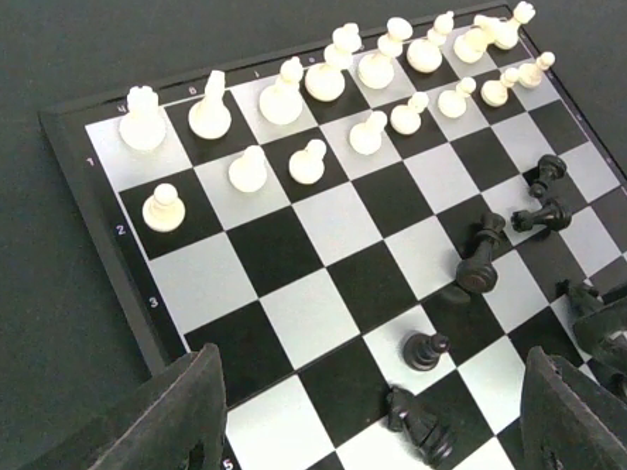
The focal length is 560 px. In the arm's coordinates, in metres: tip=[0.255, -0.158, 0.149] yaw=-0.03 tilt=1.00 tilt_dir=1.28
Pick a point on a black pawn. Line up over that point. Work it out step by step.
Black pawn: at (421, 352)
Spot straight below the gripper: (245, 438)
Offset right in the picture ≈ 0.067 m
Offset up in the picture ≈ 0.035 m
Picture right, in the arm's axes = (cos(yaw), sin(yaw)) = (cos(-0.03), sin(-0.03)) = (1.000, -0.030)
Picture up, in the arm's axes = (-sin(yaw), cos(yaw)) = (0.030, 1.000)
Move = offset right × picture right + offset up × picture up = 0.067 × (1.000, -0.030) + 0.035 × (0.030, 1.000) = (0.068, 0.033) m
Target = tip + move = (0.255, -0.158) + (0.068, 0.033) = (0.323, -0.125) m
Distance to move = √(0.068² + 0.033²) = 0.076 m
Lined up already (within 0.02 m)? 0.076 ≥ 0.02, so no
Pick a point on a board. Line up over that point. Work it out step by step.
Board: at (308, 281)
Spot straight below the gripper: (245, 438)
Offset right in the picture ≈ 0.018 m
Offset up in the picture ≈ 0.062 m
Picture right, in the arm's axes = (cos(yaw), sin(yaw)) = (cos(-0.03), sin(-0.03)) = (1.000, -0.030)
Picture up, in the arm's axes = (-sin(yaw), cos(yaw)) = (0.030, 1.000)
Move = offset right × picture right + offset up × picture up = 0.018 × (1.000, -0.030) + 0.062 × (0.030, 1.000) = (0.020, 0.061) m
Target = tip + move = (0.255, -0.158) + (0.020, 0.061) = (0.275, -0.097) m
Distance to move = √(0.020² + 0.061²) = 0.064 m
Lined up already (within 0.02 m)? 0.064 ≥ 0.02, so no
